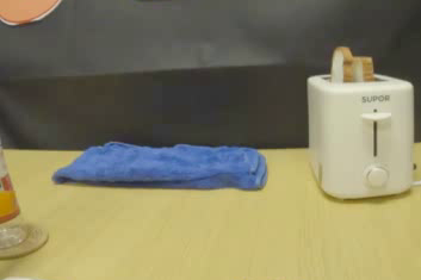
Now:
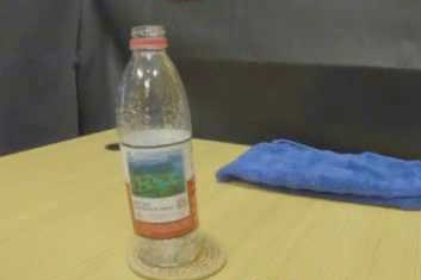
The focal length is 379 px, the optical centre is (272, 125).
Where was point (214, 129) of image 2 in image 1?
[55, 139]
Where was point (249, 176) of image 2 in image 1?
[77, 176]
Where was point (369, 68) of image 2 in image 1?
[174, 71]
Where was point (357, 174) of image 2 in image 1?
[165, 164]
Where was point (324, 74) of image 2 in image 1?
[139, 80]
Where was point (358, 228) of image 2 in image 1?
[156, 207]
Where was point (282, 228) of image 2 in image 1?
[95, 213]
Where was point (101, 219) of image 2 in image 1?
out of view
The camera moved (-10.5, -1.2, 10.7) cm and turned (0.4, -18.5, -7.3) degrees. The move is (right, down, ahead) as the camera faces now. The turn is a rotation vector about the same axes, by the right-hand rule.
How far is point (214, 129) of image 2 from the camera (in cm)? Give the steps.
Match in image 1: (55, 139)
Lens distortion: too large to triangulate
Estimated depth ~ 80.9 cm
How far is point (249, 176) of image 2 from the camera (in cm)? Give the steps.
Match in image 1: (77, 176)
Lens distortion: too large to triangulate
Estimated depth ~ 53.8 cm
